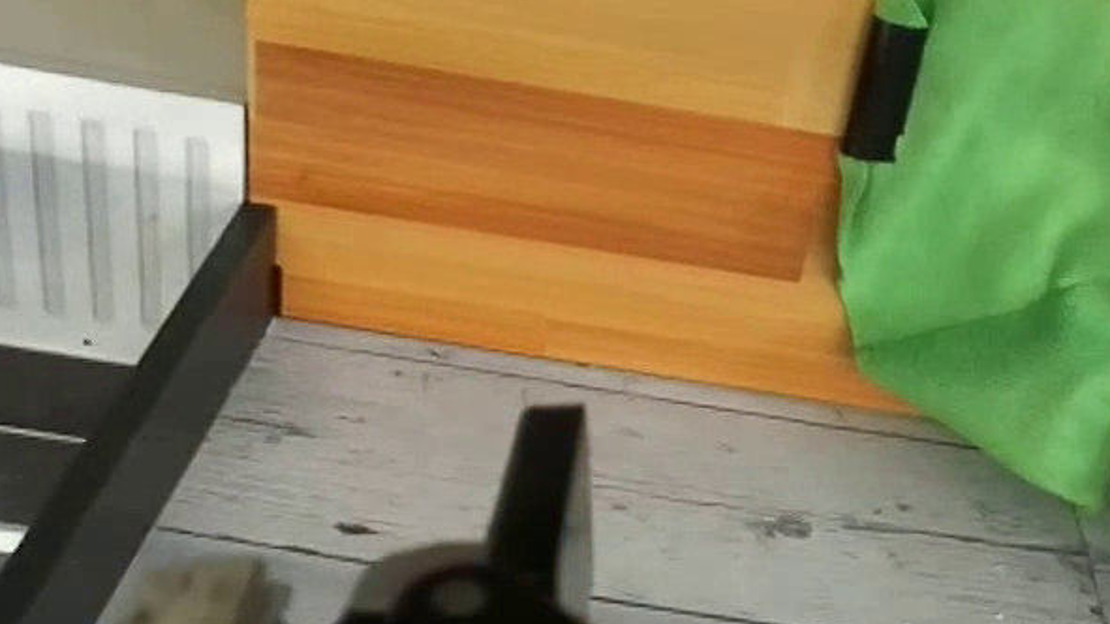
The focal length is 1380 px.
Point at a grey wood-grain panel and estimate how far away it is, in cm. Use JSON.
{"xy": [744, 529], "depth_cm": 51.1}
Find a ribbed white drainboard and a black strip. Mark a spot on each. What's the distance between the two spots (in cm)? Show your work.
Ribbed white drainboard: pixel (77, 171), depth: about 52.3 cm
Black strip: pixel (883, 91), depth: about 50.0 cm
Difference across the image: about 30.4 cm
Depth difference = 52.3 - 50.0 = 2.3 cm
Total distance = sqrt(difference across the image^2 + depth difference^2) = sqrt(30.4^2 + 2.3^2) = 30.5 cm
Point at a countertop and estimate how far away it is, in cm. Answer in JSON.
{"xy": [556, 2], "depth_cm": 49.4}
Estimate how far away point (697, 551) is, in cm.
49.4
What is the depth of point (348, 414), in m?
0.518
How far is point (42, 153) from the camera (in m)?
0.519
